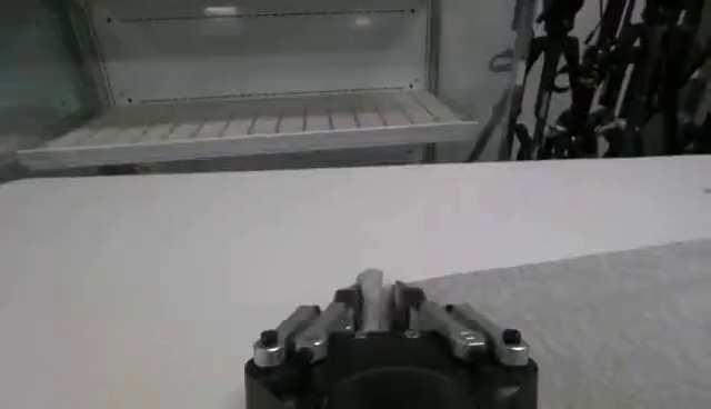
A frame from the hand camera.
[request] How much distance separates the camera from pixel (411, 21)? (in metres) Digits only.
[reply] 1.019
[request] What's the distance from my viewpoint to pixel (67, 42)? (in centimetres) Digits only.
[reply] 90.2
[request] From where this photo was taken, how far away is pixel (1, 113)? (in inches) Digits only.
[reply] 27.0
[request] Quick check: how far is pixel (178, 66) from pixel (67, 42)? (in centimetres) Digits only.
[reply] 24.9
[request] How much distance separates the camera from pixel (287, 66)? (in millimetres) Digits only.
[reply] 1031
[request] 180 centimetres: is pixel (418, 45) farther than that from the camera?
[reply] No.
